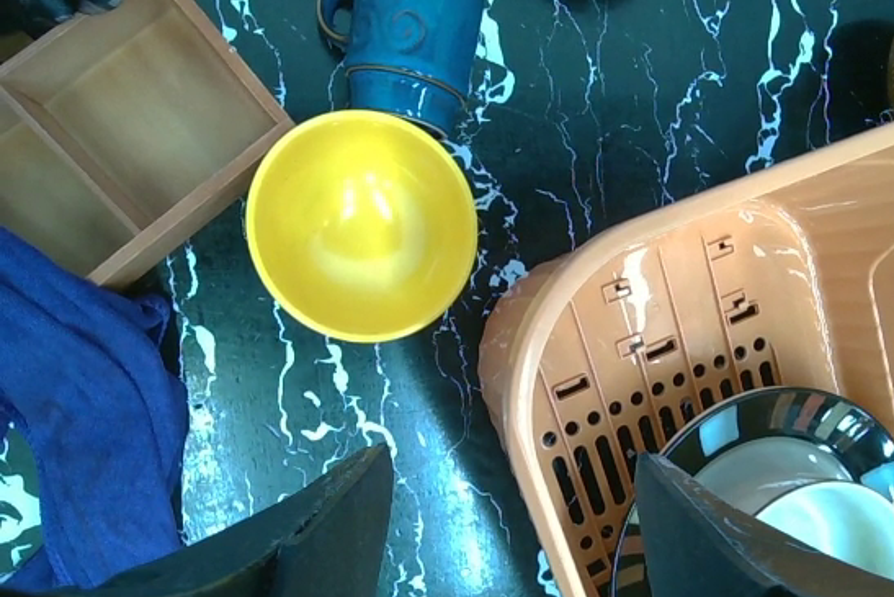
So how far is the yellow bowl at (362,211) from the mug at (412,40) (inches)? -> roughly 3.5 in
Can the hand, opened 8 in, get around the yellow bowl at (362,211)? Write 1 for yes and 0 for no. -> 1
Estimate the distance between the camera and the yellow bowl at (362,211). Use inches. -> roughly 13.4 in
